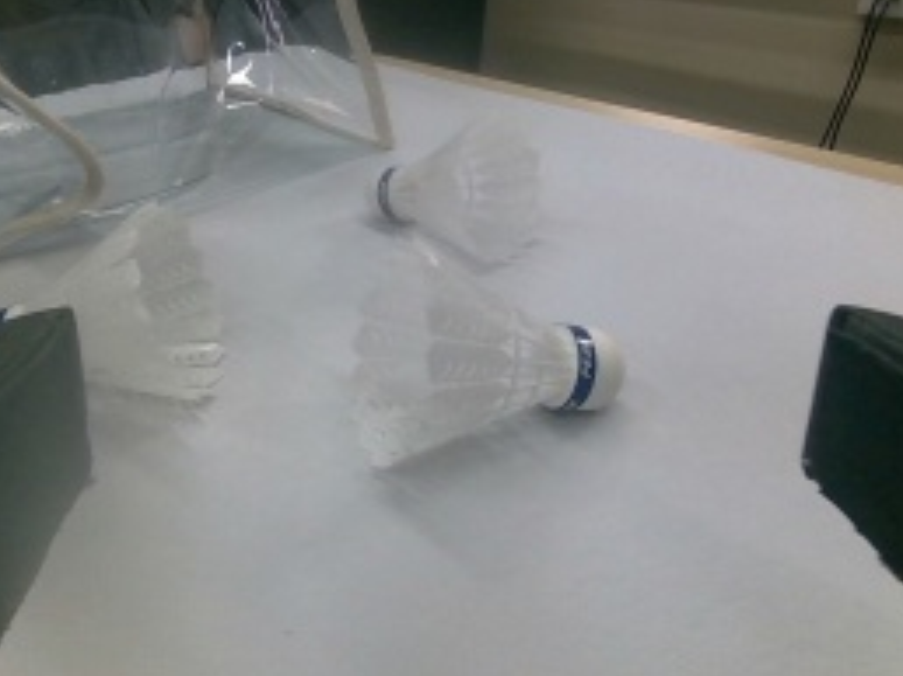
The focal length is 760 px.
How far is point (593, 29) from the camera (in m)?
1.753
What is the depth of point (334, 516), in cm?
20.0
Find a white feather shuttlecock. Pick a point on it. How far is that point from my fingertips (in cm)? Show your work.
Where the fingertips would meet: pixel (437, 327), depth ≈ 11.2 cm
White feather shuttlecock: pixel (117, 285), depth ≈ 21.5 cm
Forward = object depth - fingertip depth = 21.5 - 11.2 = 10.3 cm
Right of the fingertips ≈ -8.2 cm
Down from the fingertips ≈ -0.6 cm
Total distance = sqrt(forward^2 + right^2 + down^2) = sqrt(10.3^2 + (-8.2)^2 + (-0.6)^2) = 13.2 cm
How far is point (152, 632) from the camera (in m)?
0.169
